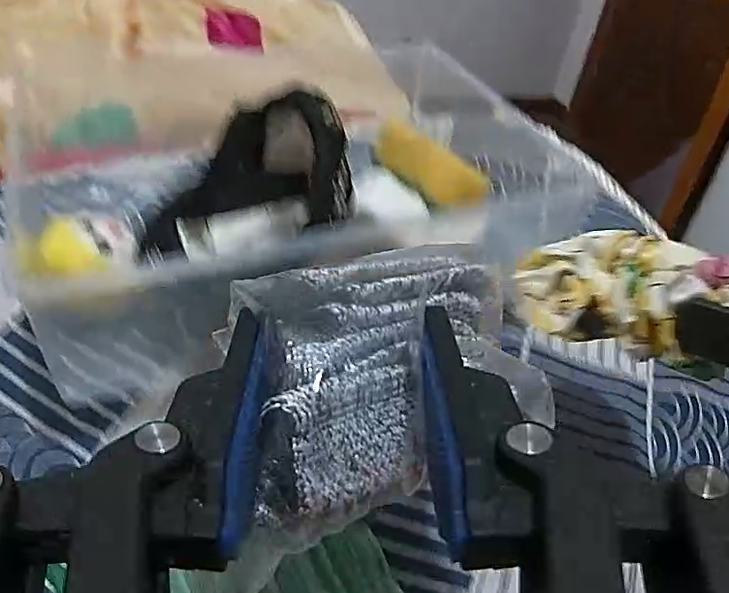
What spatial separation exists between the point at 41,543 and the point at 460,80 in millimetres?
330

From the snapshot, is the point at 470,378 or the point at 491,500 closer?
the point at 491,500

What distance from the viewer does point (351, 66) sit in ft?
1.148

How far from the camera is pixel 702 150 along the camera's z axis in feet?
4.187

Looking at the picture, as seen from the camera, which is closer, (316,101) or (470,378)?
(470,378)

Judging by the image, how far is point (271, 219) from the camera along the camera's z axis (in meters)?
0.232

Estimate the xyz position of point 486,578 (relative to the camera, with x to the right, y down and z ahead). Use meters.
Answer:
(0.045, 0.108, 0.204)

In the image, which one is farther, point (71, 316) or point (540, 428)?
point (71, 316)

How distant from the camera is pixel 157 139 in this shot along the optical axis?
327 millimetres

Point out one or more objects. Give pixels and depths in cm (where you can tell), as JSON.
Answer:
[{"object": "beige blanket", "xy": [152, 35], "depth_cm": 68.0}, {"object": "clear plastic bin", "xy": [113, 307]}]

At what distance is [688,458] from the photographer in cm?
25.8

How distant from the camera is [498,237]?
0.862ft

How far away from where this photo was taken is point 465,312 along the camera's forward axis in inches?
5.33

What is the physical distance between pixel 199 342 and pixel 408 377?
125 millimetres

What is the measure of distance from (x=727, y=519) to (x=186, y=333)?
0.630 feet

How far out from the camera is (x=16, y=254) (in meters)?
0.181

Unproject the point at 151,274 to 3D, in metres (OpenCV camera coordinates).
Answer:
(-0.069, -0.006, 0.186)

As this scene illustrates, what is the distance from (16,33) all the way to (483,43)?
1.819 metres
